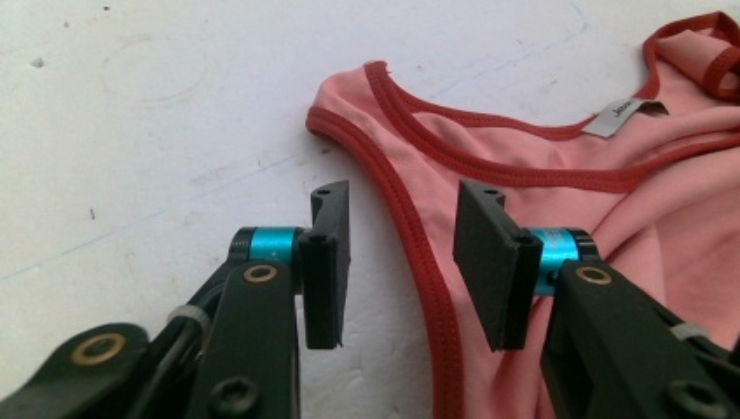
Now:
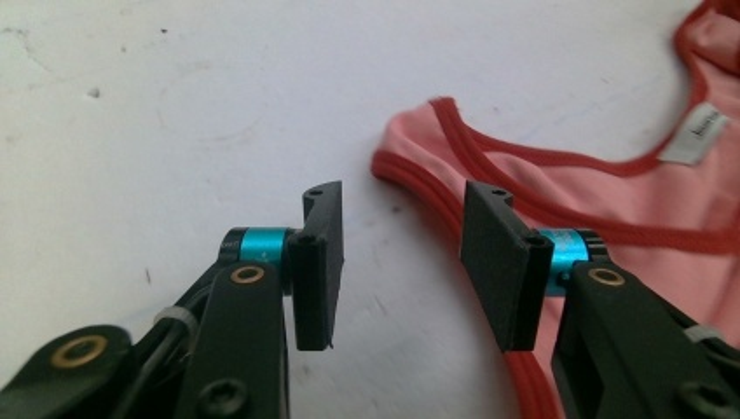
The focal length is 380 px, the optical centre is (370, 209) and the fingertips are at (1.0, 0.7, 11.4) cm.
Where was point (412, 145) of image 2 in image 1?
[342, 102]
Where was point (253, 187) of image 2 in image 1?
[194, 138]
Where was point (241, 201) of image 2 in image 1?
[182, 150]
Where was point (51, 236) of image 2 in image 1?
out of view
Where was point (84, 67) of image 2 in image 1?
[27, 40]
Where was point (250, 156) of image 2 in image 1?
[191, 112]
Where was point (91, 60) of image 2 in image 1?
[33, 34]
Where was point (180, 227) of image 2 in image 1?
[124, 173]
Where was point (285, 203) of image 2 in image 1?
[224, 150]
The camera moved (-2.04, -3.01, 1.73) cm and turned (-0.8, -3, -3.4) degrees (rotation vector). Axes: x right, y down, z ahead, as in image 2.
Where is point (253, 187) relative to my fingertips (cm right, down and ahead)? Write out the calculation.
Match in image 1: (194, 138)
Lens distortion: small
Corrected for the turn = (194, 138) rotated by (0.8, 3, 3.4) degrees = (222, 125)
Parallax in y = 125 − 187 = -62 px
Pixels from centre = 125 − 209 = -84 px
Depth = (focal length × move down − pixels from centre × move ahead) ÷ parallax = (380 × (-3.01) − (-84) × 1.73) ÷ (-62) = (-1143.8 − (-145.32)) ÷ (-62) = -998.48 ÷ (-62) = 16.1 cm
Right of the camera = (x − centre x) × depth ÷ focal length = (253 − 370) × 16.1 ÷ 380 = -5.0 cm
Down from the camera = (y − centre y) × depth ÷ focal length = (187 − 209) × 16.1 ÷ 380 = -0.9 cm
Offset = (right, down, depth) − fingertips = (-5.0, -0.9, 16.1) − (1.0, 0.7, 11.4) = (-6.0, -1.6, 4.7) cm
Between the fingers? no
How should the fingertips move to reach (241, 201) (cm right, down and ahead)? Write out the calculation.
Match in image 1: (182, 150)
Lens distortion: small
Corrected for the turn = (182, 150) rotated by (0.8, 3, 3.4) degrees = (210, 136)
Parallax in y = 136 − 201 = -65 px
Pixels from centre = 136 − 209 = -73 px
Depth = (focal length × move down − pixels from centre × move ahead) ÷ parallax = (380 × (-3.01) − (-73) × 1.73) ÷ (-65) = (-1143.8 − (-126.29)) ÷ (-65) = -1017.51 ÷ (-65) = 15.7 cm
Right of the camera = (x − centre x) × depth ÷ focal length = (241 − 370) × 15.7 ÷ 380 = -5.3 cm
Down from the camera = (y − centre y) × depth ÷ focal length = (201 − 209) × 15.7 ÷ 380 = -0.3 cm
Offset = (right, down, depth) − fingertips = (-5.3, -0.3, 15.7) − (1.0, 0.7, 11.4) = (-6.3, -1.0, 4.3) cm
Between the fingers? no
